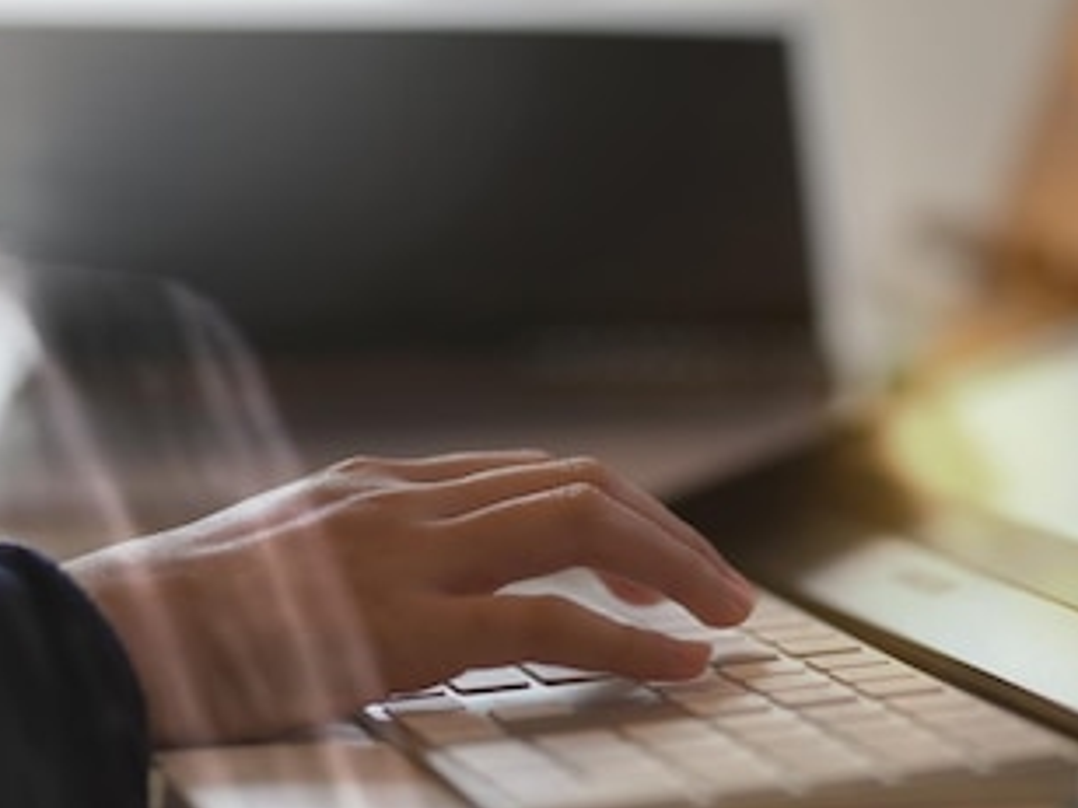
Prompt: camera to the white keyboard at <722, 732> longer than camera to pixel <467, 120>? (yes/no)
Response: No

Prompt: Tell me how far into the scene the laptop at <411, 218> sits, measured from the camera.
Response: Approximately 179 centimetres

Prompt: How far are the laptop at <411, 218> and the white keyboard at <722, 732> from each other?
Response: Approximately 69 centimetres

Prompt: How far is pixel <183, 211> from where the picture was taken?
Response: Approximately 177 centimetres

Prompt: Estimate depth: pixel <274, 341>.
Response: Approximately 177 centimetres

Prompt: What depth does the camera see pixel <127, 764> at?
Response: Approximately 110 centimetres

